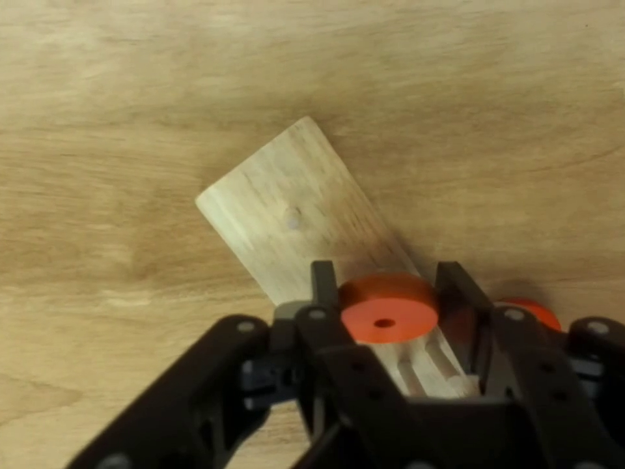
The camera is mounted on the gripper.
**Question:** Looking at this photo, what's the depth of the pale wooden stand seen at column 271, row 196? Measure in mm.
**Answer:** 181 millimetres

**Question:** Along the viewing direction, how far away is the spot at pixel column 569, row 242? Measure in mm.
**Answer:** 208 millimetres

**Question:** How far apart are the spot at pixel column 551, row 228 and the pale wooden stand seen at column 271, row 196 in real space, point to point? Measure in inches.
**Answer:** 5 inches

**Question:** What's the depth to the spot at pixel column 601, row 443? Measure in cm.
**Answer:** 8 centimetres

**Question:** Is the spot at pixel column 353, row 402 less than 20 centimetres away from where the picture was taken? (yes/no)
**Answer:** yes

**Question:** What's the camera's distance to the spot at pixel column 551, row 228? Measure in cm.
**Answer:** 21 centimetres

